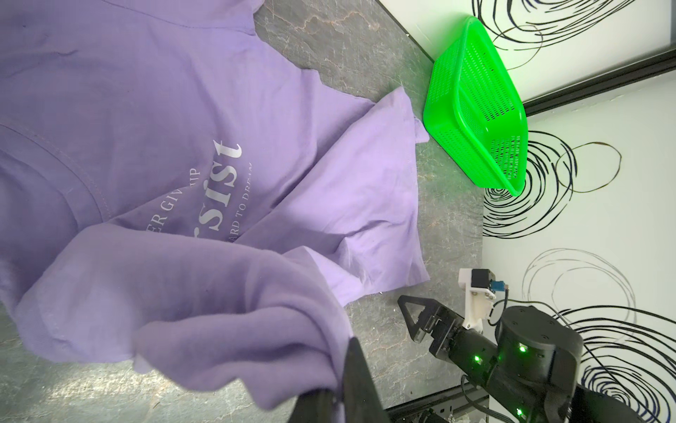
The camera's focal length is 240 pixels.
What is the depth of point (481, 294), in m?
0.37
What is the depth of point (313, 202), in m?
0.35
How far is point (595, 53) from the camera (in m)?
0.55
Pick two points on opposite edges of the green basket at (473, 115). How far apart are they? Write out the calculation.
Real size ≈ 36.0 cm
Edge pixels: (443, 54), (515, 195)
Size in the image = √((515 - 443)² + (195 - 54)²) = 158 px
